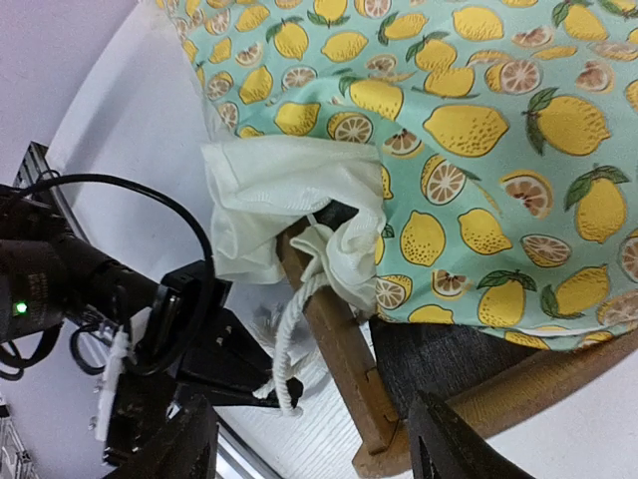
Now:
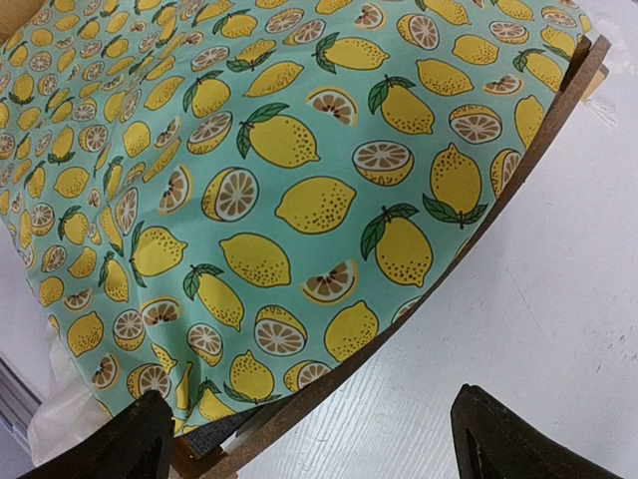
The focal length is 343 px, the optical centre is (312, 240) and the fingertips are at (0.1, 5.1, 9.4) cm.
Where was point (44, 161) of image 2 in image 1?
[300, 17]
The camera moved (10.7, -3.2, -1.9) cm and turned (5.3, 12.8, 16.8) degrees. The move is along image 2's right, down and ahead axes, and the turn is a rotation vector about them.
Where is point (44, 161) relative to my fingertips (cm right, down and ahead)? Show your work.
Same point in image 1: (300, 17)
Lens distortion: too large to triangulate
Depth by eye ≈ 18.0 cm
Right of the camera ≈ -18.3 cm
Down from the camera ≈ -5.4 cm
From the fingertips = (right, down, depth) − fingertips = (-18.3, -5.4, 18.0) − (0.1, 5.1, 9.4) = (-18.4, -10.5, 8.6) cm
Between the fingers? no
